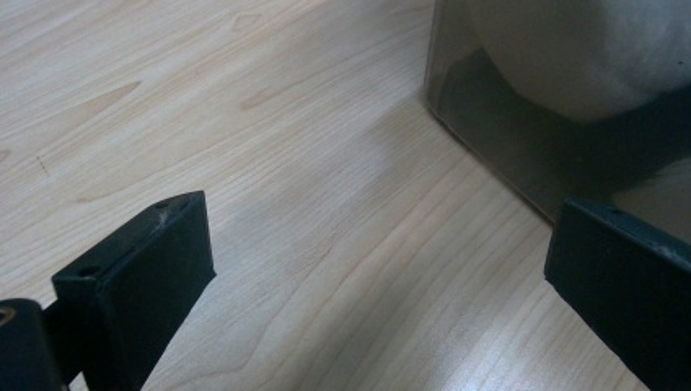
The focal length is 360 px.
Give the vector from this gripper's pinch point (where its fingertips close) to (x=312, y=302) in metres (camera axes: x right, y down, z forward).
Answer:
(-0.024, 0.037, 0.036)

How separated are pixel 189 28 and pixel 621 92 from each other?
0.742ft

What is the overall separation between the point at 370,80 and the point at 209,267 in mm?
148

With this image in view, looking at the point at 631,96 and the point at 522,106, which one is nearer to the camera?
the point at 631,96

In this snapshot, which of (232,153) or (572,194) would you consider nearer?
(572,194)

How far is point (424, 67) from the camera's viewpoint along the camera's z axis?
0.207m

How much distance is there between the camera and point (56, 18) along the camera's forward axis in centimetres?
22.3

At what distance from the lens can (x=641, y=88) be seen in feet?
0.338

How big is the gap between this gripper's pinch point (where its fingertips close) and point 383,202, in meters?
0.057

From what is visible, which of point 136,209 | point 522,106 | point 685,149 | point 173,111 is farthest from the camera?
point 173,111

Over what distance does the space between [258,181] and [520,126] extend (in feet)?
0.396

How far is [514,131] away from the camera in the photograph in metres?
0.151

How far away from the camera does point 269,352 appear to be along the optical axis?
14.1cm

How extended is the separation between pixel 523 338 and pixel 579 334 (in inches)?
0.92

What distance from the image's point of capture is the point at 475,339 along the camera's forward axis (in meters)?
0.144

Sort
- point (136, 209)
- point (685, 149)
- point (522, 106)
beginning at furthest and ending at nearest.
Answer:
point (136, 209), point (522, 106), point (685, 149)

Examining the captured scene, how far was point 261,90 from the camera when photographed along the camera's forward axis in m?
0.199

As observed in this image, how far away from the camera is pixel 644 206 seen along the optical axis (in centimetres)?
12.4

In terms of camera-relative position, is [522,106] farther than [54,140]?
No

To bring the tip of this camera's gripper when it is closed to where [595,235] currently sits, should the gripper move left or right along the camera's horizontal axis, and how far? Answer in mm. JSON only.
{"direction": "right", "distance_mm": 43}

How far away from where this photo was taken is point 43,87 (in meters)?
0.198

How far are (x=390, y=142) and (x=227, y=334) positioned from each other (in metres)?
0.118

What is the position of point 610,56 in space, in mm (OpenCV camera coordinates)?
(78, -41, 103)

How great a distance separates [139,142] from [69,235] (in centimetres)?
5.5

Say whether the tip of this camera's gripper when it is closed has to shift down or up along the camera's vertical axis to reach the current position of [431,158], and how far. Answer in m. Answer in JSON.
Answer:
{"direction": "up", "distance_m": 0.026}

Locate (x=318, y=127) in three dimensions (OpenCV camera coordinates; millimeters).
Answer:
(-14, -36, 188)

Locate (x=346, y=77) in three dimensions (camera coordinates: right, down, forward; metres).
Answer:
(0.000, -0.068, 0.203)
